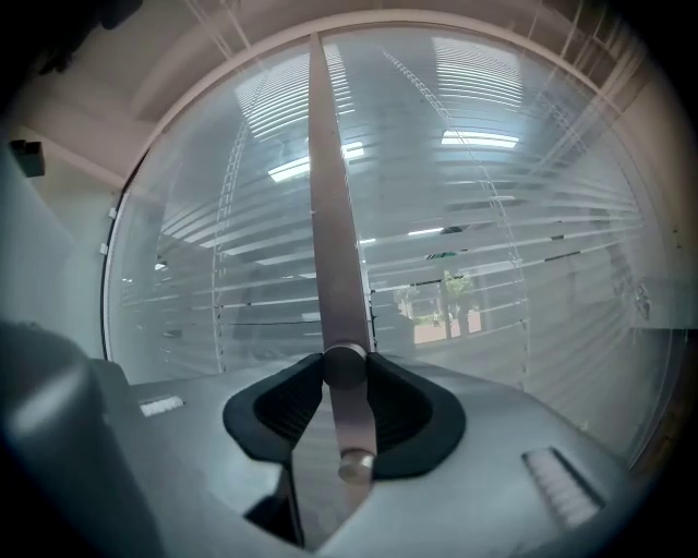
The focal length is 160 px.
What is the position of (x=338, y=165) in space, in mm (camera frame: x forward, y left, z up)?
(132, 8, 98)

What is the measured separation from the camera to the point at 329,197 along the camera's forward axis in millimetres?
128

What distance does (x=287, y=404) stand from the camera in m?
0.067

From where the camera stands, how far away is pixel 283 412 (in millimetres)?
63

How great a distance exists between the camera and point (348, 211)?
0.126m

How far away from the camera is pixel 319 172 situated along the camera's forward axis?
13.0 centimetres

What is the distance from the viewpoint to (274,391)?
2.41 inches

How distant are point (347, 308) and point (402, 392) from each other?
0.217ft

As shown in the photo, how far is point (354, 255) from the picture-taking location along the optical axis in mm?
123

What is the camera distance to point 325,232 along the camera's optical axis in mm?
123

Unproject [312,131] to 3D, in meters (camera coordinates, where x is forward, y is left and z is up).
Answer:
(0.132, 0.035, 0.143)

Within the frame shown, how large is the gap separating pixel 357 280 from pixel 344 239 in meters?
0.033

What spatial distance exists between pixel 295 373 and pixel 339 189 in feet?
0.443

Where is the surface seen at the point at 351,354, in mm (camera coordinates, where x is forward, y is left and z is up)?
(100, -3, -51)

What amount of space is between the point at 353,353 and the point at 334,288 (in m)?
0.048

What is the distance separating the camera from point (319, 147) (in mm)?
132
